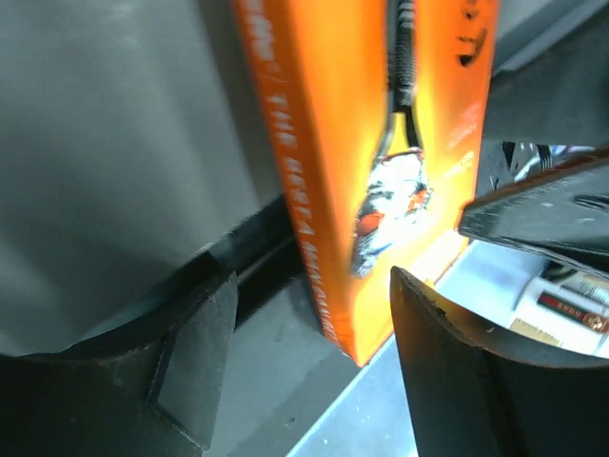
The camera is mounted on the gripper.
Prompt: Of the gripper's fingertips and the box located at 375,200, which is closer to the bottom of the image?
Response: the gripper's fingertips

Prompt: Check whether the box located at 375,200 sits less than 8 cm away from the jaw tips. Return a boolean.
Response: true

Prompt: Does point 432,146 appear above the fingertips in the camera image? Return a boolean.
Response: true

